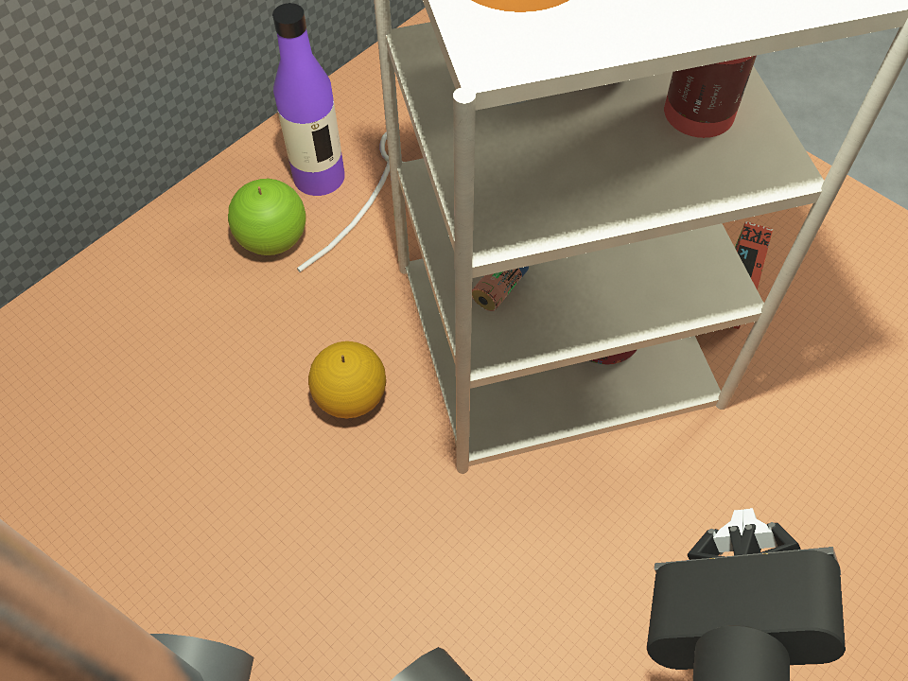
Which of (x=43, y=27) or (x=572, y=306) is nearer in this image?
(x=572, y=306)

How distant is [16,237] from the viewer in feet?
3.714

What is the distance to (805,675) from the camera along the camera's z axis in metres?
0.804

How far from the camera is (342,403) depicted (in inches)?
34.91

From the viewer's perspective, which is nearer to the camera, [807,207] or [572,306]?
[572,306]

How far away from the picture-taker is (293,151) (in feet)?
3.378

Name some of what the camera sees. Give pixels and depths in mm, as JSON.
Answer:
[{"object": "bottle", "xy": [305, 108], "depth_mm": 968}]

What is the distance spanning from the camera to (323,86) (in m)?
0.969

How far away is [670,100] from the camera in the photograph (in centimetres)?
68.7

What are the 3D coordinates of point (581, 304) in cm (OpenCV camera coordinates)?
(10.8, -3.1, 80.2)

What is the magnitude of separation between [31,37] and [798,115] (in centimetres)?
179.1

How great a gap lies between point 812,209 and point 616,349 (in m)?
0.190

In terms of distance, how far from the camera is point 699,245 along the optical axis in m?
0.834

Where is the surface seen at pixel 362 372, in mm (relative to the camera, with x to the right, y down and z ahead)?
(-86, 30, 887)

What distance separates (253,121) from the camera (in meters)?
1.327

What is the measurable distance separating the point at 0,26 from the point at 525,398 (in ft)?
2.125

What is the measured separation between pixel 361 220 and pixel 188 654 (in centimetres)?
57.8

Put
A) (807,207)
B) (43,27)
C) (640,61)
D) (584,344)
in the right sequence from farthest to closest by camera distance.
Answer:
(807,207) → (43,27) → (584,344) → (640,61)
